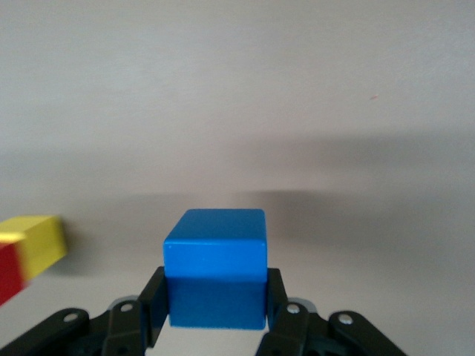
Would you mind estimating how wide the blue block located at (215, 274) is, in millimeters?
50
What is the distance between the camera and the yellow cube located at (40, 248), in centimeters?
28.8
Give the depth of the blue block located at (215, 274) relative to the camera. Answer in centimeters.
13.8
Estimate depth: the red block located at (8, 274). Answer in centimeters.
25.4
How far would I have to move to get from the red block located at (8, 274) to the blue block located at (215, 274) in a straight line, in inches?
9.0
